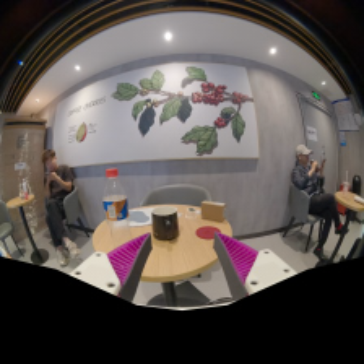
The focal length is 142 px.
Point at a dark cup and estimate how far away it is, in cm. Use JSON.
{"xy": [164, 226], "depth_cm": 43.9}
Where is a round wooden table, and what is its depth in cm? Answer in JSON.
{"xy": [163, 257], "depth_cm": 35.4}
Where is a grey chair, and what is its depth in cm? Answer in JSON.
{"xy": [176, 195], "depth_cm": 141.8}
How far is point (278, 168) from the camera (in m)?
1.45
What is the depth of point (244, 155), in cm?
141.7
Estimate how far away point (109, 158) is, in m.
1.51
